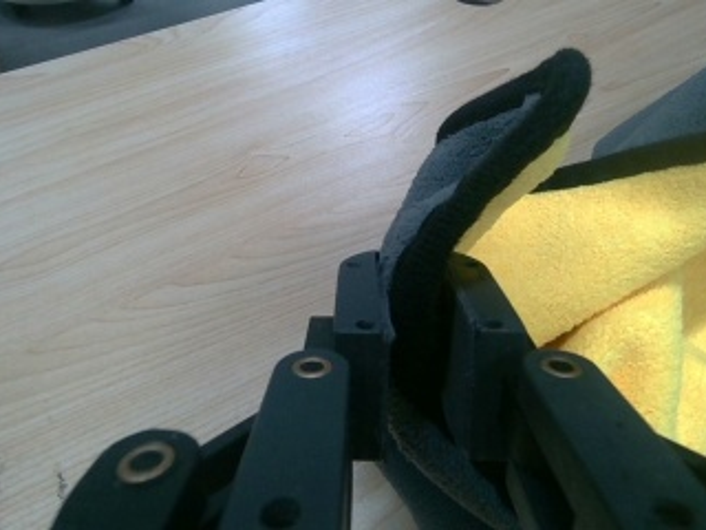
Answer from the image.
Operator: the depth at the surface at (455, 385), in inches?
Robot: ~3.4 inches.
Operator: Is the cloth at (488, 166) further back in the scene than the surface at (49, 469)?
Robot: No.
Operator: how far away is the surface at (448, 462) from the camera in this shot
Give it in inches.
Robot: ~3.5 inches.
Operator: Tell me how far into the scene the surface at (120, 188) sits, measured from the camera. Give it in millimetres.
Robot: ~259 millimetres.
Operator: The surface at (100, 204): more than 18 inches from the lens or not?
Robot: No.
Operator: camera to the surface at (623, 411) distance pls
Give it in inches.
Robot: ~2.4 inches.
